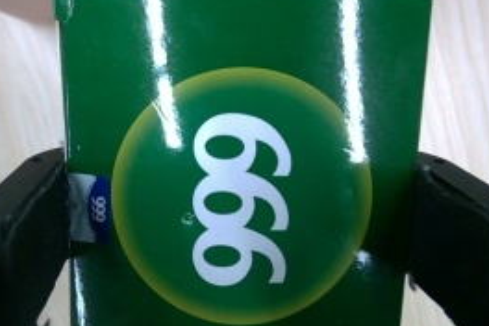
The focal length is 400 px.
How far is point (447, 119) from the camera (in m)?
0.265
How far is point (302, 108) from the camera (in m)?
0.082
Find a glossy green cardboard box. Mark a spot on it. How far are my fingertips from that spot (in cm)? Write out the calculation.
Where the fingertips would meet: at (225, 164), depth ≈ 11.2 cm
Glossy green cardboard box: at (245, 89), depth ≈ 8.2 cm
Forward = object depth - fingertip depth = 8.2 - 11.2 = -3.0 cm
Right of the fingertips ≈ 0.2 cm
Down from the fingertips ≈ -1.7 cm
Distance = √(forward² + right² + down²) = √((-3.0)² + 0.2² + (-1.7)²) = 3.5 cm
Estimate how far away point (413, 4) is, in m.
0.078
